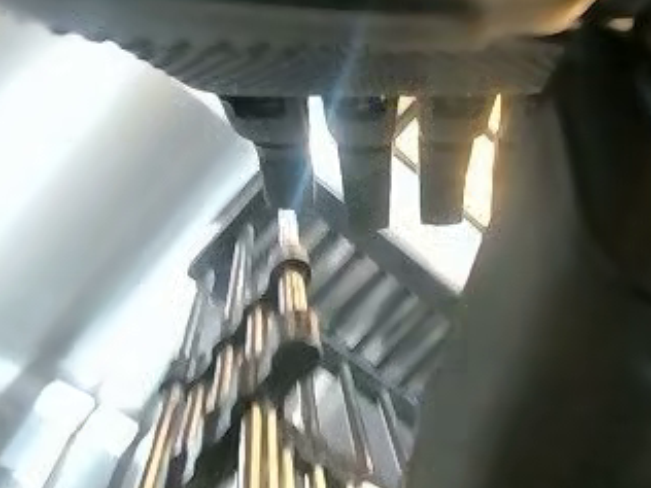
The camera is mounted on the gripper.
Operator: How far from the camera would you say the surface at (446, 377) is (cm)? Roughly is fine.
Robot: 7 centimetres
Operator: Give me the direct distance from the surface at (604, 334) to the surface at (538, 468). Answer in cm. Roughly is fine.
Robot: 2 centimetres
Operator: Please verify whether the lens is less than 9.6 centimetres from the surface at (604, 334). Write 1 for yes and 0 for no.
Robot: 1
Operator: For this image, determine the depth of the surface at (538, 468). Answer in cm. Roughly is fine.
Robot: 6 centimetres
